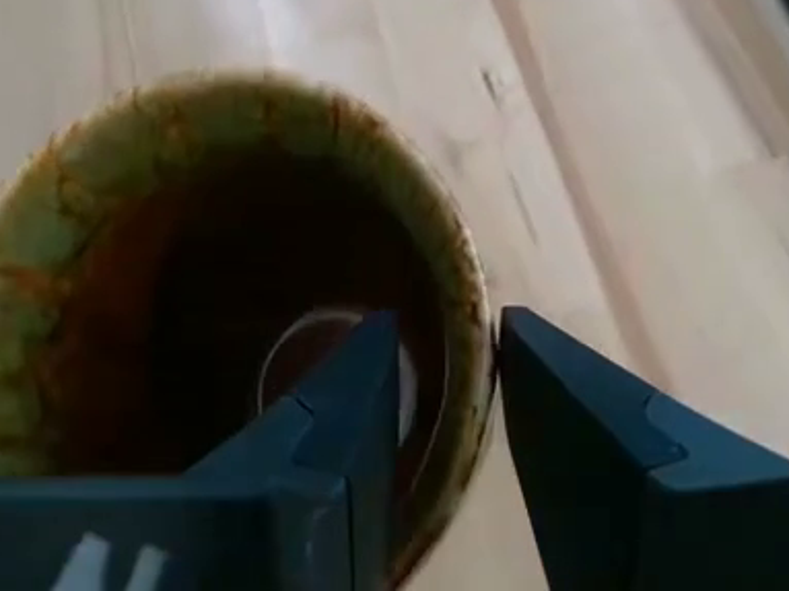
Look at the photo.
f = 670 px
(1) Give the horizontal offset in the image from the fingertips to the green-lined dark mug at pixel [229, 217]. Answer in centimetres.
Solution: 4.7 centimetres left
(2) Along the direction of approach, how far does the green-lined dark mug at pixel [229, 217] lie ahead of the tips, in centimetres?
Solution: Around 4.6 centimetres
